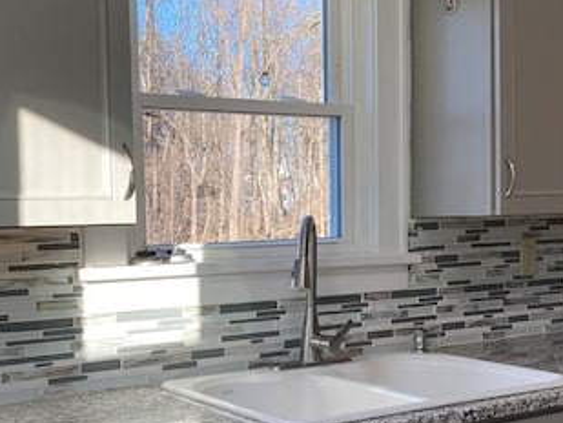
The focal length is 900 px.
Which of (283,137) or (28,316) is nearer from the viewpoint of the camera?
(28,316)

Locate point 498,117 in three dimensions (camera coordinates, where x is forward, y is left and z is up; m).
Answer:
(2.48, -0.59, 0.25)

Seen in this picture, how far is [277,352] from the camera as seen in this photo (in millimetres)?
2442

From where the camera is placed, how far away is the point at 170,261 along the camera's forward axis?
89.2 inches

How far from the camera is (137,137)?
228 centimetres

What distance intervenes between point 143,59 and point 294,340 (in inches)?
33.6

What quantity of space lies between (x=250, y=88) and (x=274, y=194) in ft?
1.00

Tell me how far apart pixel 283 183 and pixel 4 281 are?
885 mm

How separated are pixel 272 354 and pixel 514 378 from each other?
0.64m

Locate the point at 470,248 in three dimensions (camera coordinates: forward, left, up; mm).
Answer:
(2859, -599, -120)

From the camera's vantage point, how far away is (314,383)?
229 centimetres

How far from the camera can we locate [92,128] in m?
1.78

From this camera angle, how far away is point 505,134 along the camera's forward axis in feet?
8.17

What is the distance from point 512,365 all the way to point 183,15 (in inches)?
50.5

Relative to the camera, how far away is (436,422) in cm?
185

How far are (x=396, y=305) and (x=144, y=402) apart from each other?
3.09ft

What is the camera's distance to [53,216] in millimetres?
1745

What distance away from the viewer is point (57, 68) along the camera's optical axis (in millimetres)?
1744

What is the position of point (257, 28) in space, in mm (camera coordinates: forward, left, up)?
(2549, 67, 511)

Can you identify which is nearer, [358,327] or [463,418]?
[463,418]
